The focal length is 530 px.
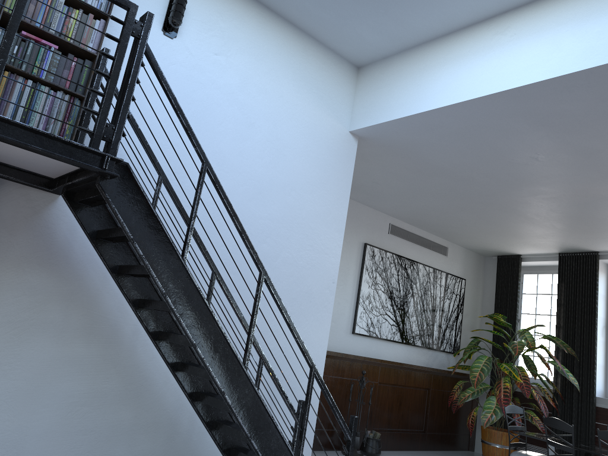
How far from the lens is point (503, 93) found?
156 inches

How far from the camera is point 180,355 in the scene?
3.47 meters

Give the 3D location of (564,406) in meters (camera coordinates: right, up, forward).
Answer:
(3.83, -2.93, 7.73)

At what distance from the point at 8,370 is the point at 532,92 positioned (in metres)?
3.95

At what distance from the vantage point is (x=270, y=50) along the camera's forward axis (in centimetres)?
457

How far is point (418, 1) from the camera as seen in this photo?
13.7 ft

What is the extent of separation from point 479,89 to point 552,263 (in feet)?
18.9

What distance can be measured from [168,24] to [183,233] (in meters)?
1.57

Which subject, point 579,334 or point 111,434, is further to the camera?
point 579,334

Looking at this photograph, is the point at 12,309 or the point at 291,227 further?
the point at 291,227

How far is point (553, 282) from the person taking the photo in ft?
29.0

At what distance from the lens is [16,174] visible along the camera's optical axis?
10.3 ft

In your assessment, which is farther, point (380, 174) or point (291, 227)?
point (380, 174)

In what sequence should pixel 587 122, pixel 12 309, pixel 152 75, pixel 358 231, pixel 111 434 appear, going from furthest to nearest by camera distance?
pixel 358 231
pixel 587 122
pixel 152 75
pixel 111 434
pixel 12 309

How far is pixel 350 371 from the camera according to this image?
707 cm

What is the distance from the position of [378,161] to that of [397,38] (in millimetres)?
1476

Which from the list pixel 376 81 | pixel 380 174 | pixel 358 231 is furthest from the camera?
pixel 358 231

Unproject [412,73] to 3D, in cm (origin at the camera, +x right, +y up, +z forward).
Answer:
(97, 120, 471)

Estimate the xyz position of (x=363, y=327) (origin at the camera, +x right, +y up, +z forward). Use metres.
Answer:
(0.82, -1.67, 7.31)

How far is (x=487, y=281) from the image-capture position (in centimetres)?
946

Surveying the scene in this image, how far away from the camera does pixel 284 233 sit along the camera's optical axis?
4499 millimetres

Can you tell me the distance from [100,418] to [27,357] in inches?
24.4

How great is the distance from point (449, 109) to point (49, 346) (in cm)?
341
